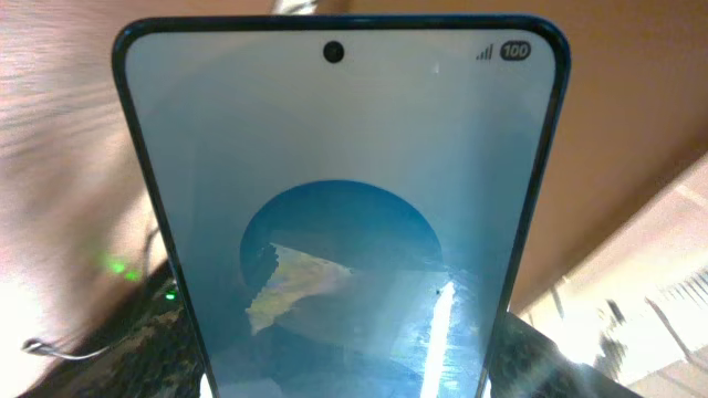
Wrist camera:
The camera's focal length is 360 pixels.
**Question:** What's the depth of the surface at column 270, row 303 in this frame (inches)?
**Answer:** ~3.3 in

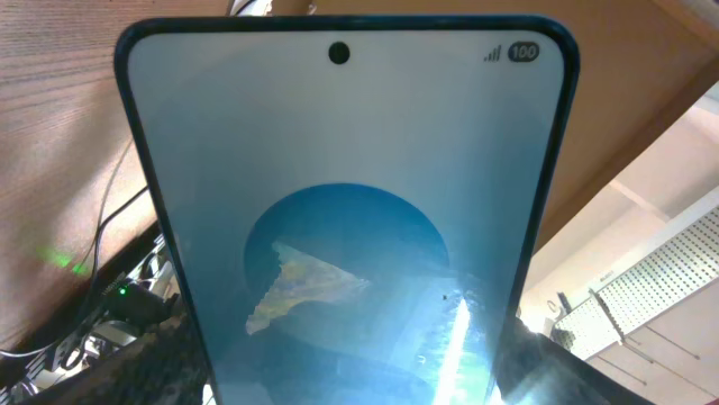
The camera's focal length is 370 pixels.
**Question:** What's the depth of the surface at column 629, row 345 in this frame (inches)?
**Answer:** ~84.1 in

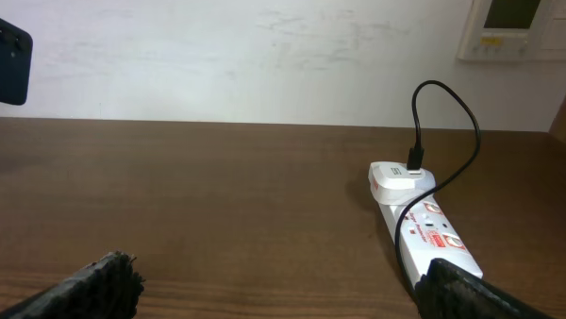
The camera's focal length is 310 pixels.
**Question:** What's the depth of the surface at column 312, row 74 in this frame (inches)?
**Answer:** ~23.0 in

